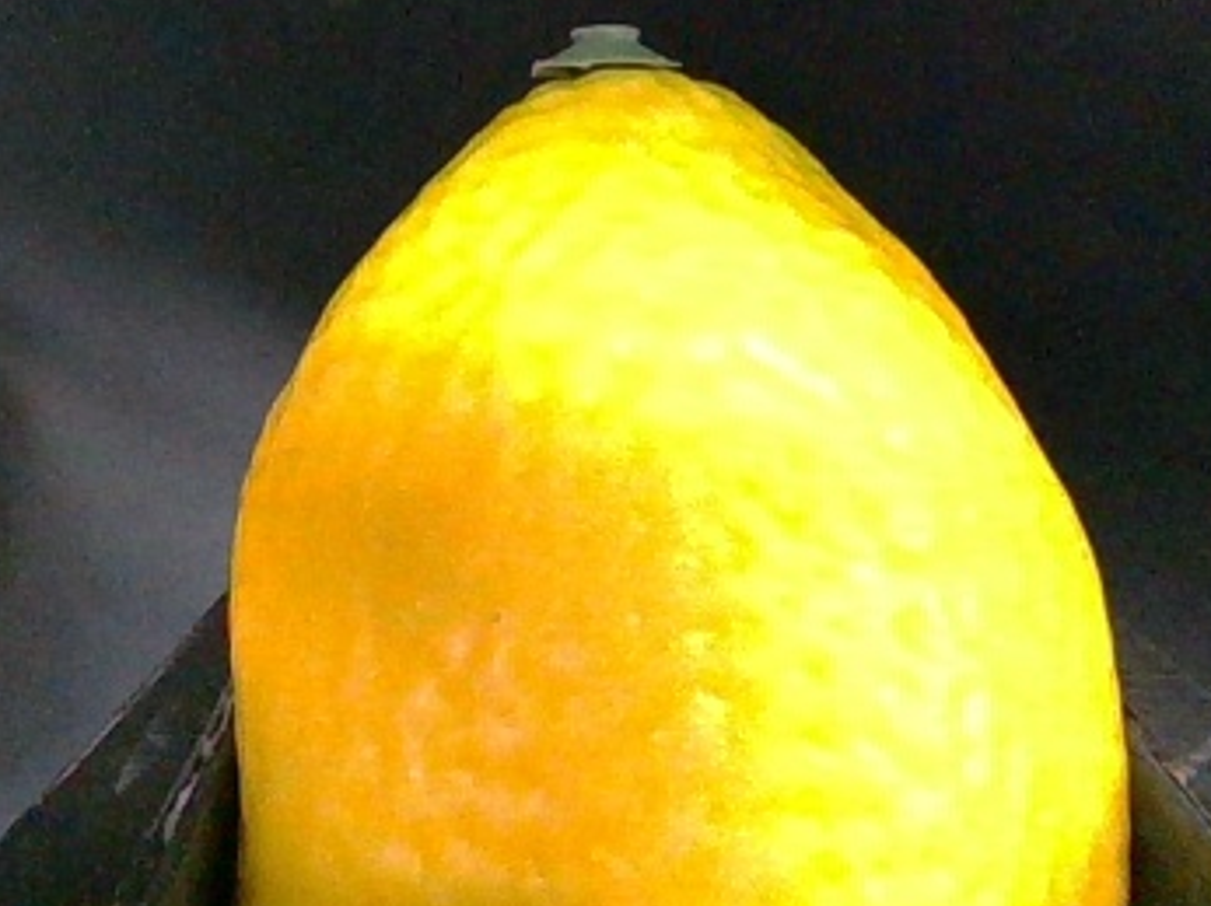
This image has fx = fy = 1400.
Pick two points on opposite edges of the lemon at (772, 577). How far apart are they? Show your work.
Physical size: about 4.8 cm
Edge pixels: (232, 577), (1100, 577)
Size in pixels = 1100 - 232 = 868 px
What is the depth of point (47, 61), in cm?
24.5
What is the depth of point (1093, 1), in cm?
24.6
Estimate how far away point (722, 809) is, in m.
0.06
